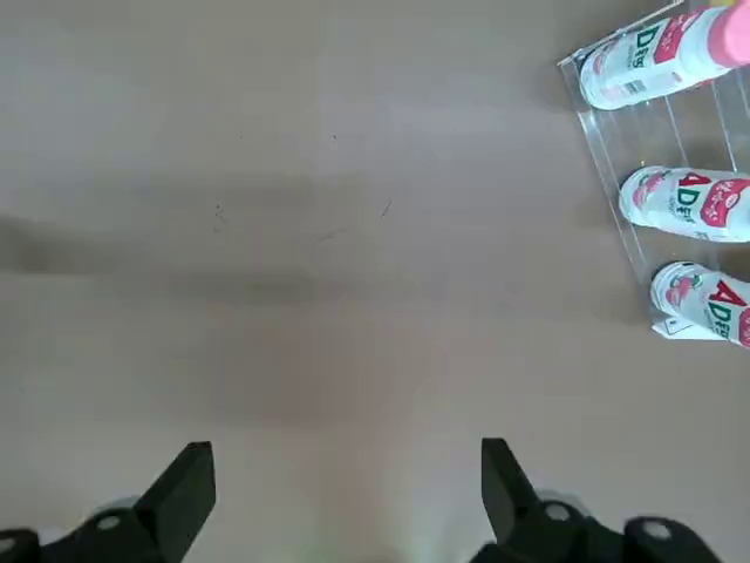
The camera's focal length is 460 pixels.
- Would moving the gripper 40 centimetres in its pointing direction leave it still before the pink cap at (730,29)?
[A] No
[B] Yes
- A
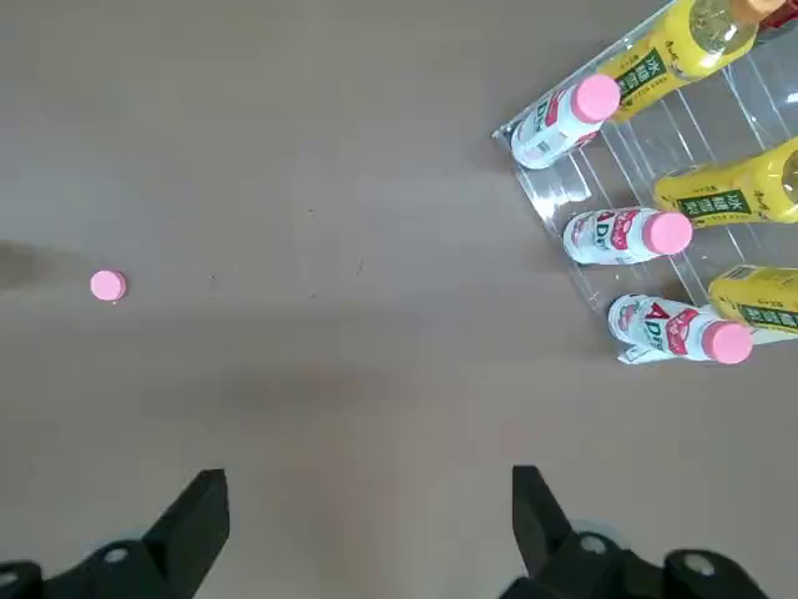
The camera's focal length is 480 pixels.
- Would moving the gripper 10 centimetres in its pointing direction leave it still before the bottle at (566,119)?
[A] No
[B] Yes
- B
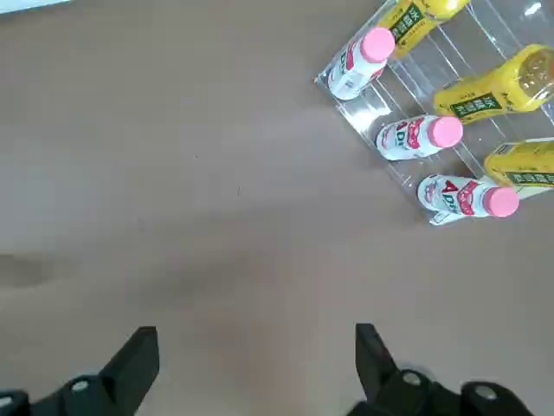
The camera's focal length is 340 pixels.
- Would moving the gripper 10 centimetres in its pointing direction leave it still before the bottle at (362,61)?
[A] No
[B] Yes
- B
